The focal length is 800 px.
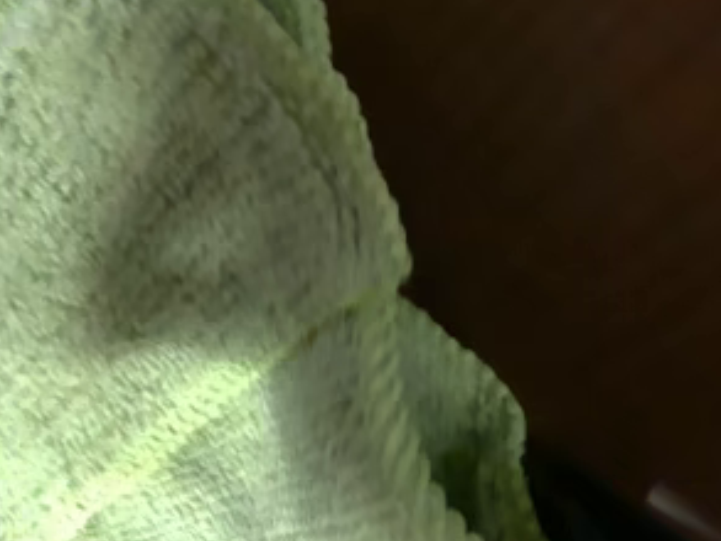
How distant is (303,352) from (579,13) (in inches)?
1.87

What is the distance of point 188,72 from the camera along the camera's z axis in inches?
3.64

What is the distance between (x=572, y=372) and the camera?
93 mm

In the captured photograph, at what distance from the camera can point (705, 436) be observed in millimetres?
87

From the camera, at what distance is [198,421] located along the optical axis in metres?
0.11

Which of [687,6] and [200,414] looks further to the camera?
[200,414]

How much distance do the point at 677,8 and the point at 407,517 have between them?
0.06 metres

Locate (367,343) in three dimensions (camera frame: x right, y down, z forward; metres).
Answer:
(0.000, 0.008, 0.089)

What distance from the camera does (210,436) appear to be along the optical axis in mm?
107

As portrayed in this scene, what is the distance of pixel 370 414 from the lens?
0.09 m

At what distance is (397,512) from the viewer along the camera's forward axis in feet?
0.29

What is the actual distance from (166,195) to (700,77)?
0.06 meters

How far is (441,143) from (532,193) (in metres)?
0.01

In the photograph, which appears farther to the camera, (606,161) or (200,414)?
(200,414)

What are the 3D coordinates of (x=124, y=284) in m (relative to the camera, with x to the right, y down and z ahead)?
(-0.033, 0.002, 0.107)

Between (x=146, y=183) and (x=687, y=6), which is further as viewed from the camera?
(x=146, y=183)

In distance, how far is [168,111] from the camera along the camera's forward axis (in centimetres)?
9.6

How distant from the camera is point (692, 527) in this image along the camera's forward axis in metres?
0.09

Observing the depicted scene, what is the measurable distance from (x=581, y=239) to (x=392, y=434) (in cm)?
2.9

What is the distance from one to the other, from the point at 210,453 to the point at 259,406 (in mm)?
13

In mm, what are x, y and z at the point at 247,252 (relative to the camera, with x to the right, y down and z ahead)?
(-14, -2, 95)
